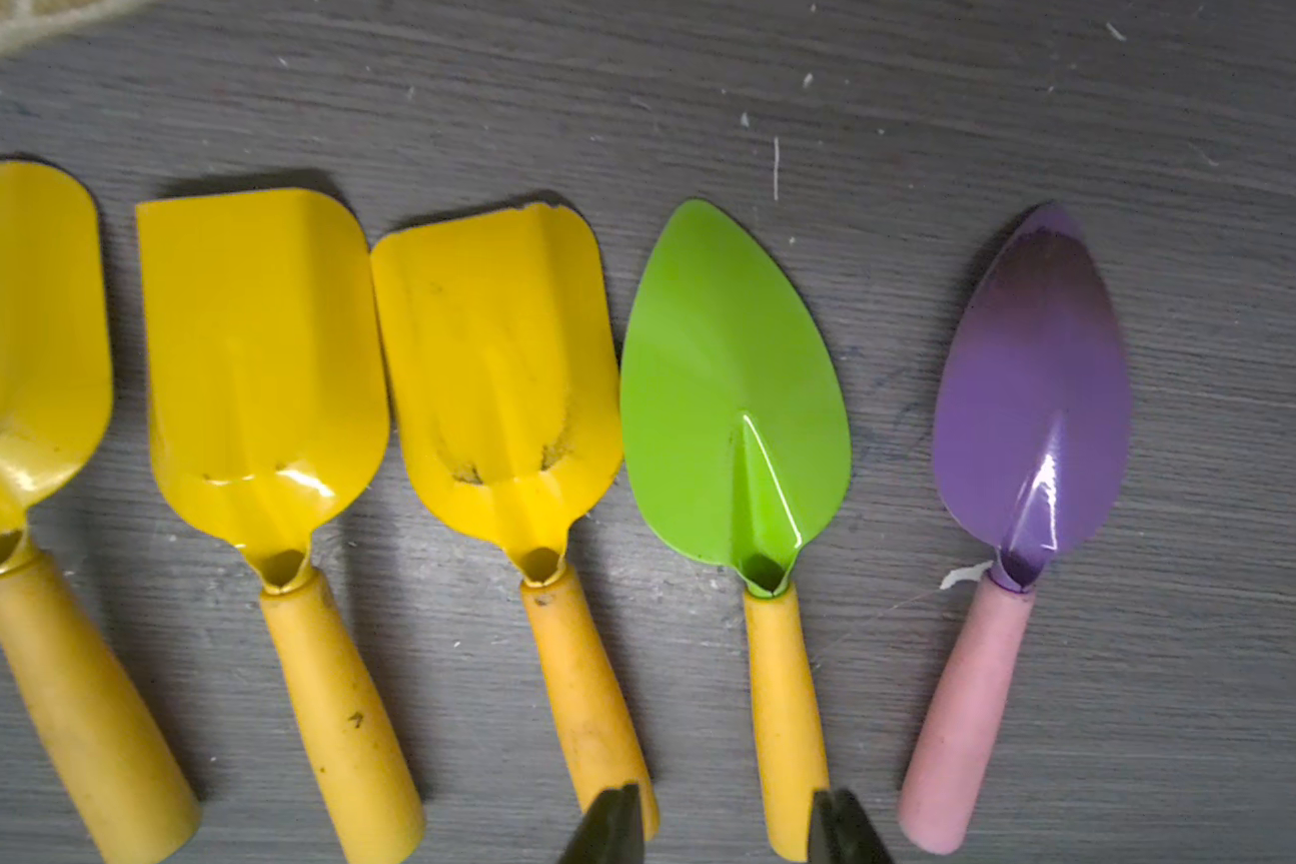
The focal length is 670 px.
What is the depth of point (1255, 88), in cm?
20.8
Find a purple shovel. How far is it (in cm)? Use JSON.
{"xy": [1031, 409], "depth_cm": 18.9}
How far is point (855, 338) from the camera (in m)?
0.22
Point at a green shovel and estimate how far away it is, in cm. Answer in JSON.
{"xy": [731, 392], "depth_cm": 19.7}
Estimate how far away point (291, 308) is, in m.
0.18
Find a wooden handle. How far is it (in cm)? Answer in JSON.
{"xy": [137, 805], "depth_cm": 20.6}
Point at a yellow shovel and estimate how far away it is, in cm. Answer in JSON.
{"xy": [264, 342], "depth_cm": 18.0}
